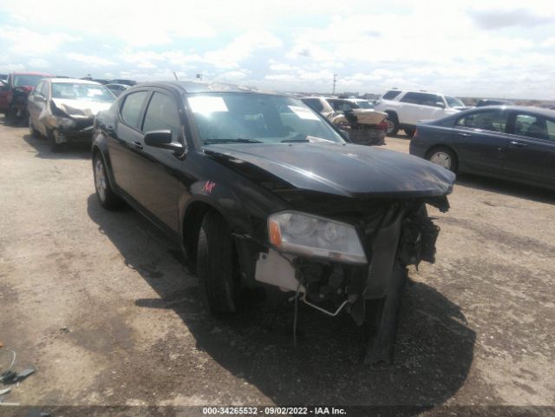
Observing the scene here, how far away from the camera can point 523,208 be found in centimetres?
642

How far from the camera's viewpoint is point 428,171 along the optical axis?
275 centimetres

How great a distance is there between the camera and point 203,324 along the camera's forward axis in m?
2.91

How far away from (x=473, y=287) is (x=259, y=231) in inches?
91.5

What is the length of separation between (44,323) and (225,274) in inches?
52.3

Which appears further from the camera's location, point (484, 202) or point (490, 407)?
point (484, 202)

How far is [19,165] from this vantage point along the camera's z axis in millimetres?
7730

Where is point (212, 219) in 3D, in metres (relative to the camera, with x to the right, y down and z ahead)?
(-0.44, 0.07, 2.80)

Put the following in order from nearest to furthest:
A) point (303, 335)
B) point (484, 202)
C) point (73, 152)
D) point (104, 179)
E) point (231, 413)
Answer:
point (231, 413) < point (303, 335) < point (104, 179) < point (484, 202) < point (73, 152)

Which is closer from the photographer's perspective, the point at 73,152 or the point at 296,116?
the point at 296,116

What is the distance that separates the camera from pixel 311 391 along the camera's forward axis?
2.31m

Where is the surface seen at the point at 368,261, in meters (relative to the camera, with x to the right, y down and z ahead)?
(0.49, 0.29, 2.26)

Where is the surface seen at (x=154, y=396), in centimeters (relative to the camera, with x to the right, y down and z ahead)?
(-66, 102, 225)

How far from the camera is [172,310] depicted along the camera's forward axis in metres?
3.08

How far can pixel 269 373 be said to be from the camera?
2445 millimetres

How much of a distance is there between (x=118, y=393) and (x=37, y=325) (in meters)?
0.99

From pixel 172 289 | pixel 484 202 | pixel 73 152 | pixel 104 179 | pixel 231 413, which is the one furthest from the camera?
pixel 73 152

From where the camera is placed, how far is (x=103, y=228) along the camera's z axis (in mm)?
4676

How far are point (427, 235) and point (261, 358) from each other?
1.40 m

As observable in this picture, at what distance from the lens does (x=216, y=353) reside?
261 centimetres

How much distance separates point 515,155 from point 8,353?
767cm

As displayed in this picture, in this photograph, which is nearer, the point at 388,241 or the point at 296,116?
the point at 388,241

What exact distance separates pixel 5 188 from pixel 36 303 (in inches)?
151
